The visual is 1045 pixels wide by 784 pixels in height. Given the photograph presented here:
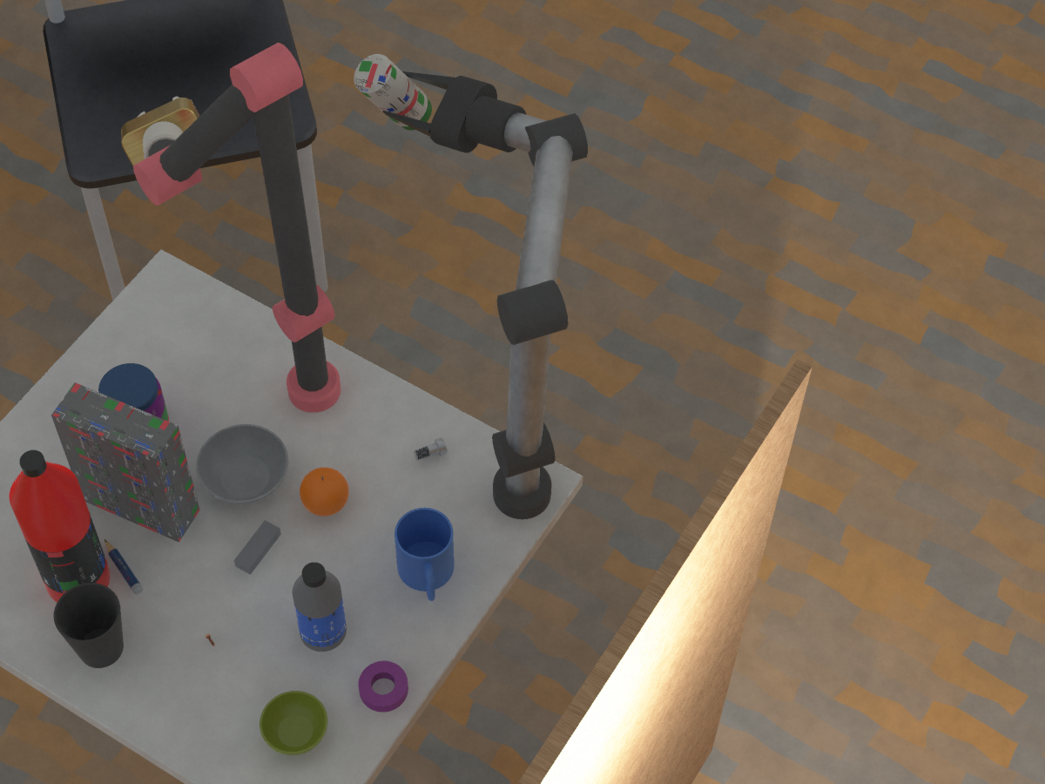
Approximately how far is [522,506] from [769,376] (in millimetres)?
1096

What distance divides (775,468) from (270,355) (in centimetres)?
84.3

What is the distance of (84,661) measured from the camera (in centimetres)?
246.0

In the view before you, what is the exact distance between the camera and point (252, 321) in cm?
278.4

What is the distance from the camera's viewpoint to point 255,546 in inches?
100.56

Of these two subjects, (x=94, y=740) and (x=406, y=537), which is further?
(x=94, y=740)

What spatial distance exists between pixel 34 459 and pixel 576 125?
0.828 meters

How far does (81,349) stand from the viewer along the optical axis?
275.1 centimetres

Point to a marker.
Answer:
(124,569)

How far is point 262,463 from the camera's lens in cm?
264.2

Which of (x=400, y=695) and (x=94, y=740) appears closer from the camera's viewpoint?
(x=400, y=695)

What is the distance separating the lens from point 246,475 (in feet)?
8.634

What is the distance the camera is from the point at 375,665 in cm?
245.6

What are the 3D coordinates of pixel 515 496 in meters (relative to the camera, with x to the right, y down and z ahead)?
(-0.010, 0.146, 2.584)

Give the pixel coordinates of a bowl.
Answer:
(242, 463)

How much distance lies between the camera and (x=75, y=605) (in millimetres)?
2438

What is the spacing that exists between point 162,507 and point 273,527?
0.526ft

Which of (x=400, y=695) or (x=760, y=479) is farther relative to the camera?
(x=400, y=695)

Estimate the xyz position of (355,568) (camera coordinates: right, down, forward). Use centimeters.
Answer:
(-23.0, 24.3, 255.7)
